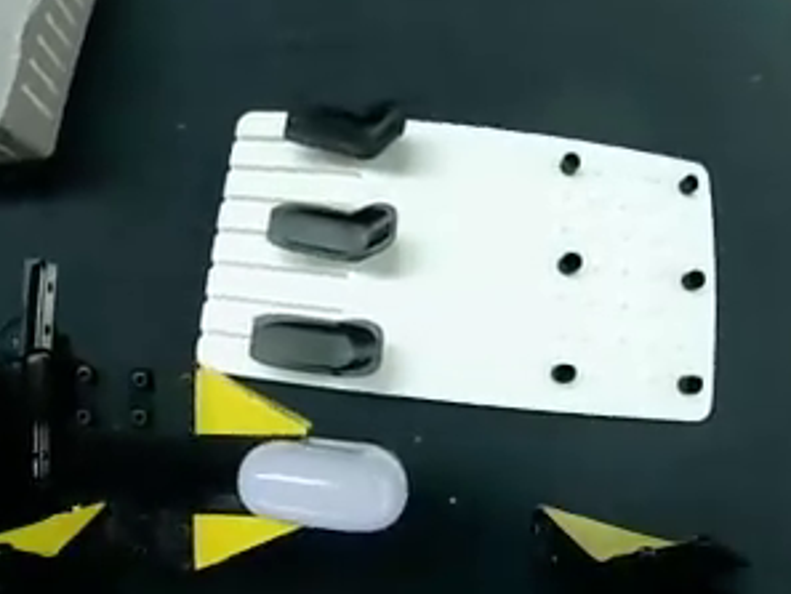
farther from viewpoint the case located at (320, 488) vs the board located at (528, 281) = the board
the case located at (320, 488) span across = 2.6 cm
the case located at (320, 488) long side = 4.9 cm
